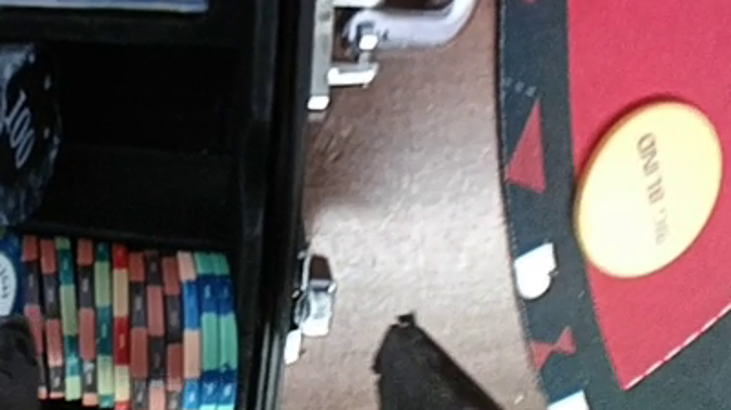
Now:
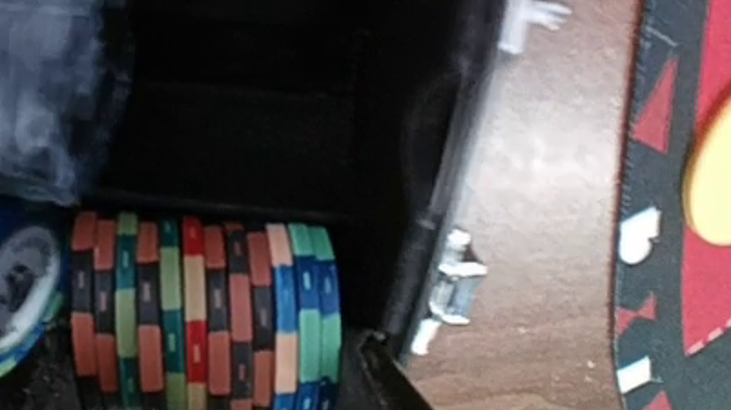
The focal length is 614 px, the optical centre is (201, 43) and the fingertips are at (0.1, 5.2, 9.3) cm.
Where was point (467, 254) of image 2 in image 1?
[316, 272]
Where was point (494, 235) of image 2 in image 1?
[385, 273]
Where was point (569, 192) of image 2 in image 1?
[454, 232]
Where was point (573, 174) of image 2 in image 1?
[455, 215]
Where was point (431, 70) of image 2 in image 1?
[245, 121]
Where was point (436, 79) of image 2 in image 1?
[247, 128]
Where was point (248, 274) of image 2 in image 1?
[162, 286]
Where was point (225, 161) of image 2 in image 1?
[131, 202]
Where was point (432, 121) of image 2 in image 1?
[256, 160]
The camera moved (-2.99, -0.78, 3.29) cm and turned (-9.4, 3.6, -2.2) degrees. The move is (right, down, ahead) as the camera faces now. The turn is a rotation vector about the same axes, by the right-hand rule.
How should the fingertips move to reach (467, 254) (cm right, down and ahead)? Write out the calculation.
In image 1: (316, 272)
Lens distortion: too large to triangulate
Estimated depth ≈ 9.4 cm
Right of the camera ≈ 4.5 cm
Down from the camera ≈ 3.6 cm
Offset = (right, down, depth) - fingertips = (4.5, 3.6, 9.4) - (0.1, 5.2, 9.3) = (4.4, -1.6, 0.1) cm
Is that point where the fingertips would close? maybe
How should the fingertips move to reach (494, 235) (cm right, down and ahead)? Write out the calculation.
In image 1: (385, 273)
Lens distortion: too large to triangulate
Estimated depth ≈ 12.3 cm
Right of the camera ≈ 6.6 cm
Down from the camera ≈ 4.3 cm
Offset = (right, down, depth) - fingertips = (6.6, 4.3, 12.3) - (0.1, 5.2, 9.3) = (6.5, -0.9, 3.0) cm
Is that point where the fingertips would close? no
